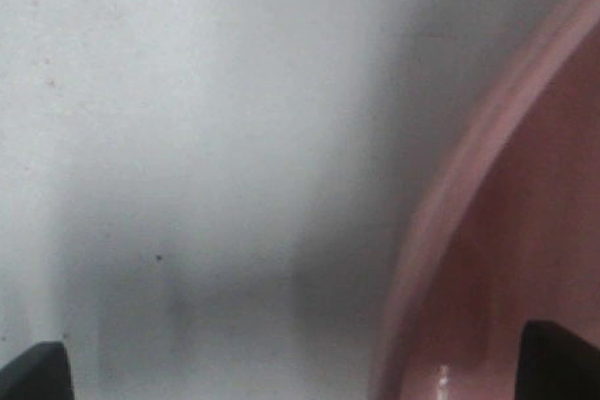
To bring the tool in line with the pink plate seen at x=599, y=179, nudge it right.
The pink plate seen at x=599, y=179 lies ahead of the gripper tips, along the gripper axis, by 8 mm.
